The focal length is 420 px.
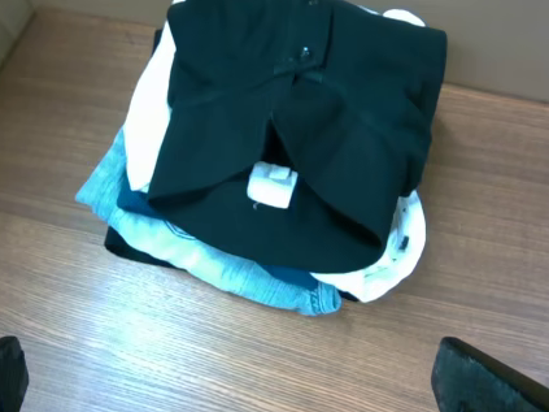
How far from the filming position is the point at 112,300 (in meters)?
0.392

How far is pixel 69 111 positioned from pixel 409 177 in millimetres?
386

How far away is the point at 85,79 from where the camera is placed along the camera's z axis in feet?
1.605

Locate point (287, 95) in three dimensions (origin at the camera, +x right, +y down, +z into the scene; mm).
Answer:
(7, -68, 261)

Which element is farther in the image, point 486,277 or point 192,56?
point 486,277

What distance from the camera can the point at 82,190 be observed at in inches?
15.05

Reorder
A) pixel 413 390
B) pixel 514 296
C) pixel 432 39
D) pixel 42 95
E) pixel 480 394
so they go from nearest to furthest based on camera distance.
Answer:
pixel 480 394, pixel 432 39, pixel 413 390, pixel 514 296, pixel 42 95

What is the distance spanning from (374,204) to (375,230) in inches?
0.63

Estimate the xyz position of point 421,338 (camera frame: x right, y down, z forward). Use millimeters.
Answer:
(130, 118, 388)

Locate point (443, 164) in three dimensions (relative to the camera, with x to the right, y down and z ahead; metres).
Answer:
(0.173, -0.043, 0.454)

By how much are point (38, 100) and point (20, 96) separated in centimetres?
2.5

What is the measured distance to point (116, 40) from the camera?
1.678ft

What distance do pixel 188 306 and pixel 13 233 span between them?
20.4 cm

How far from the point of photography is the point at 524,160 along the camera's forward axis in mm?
456

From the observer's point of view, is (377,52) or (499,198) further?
(499,198)

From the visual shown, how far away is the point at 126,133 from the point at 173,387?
8.84 inches

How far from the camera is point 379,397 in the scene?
14.52 inches

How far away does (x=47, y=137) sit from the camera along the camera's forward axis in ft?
1.507

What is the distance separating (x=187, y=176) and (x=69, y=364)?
0.735 ft

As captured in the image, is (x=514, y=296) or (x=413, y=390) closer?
(x=413, y=390)

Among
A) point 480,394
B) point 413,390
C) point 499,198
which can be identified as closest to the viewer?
point 480,394

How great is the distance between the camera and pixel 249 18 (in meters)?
0.283

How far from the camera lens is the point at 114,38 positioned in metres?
0.513
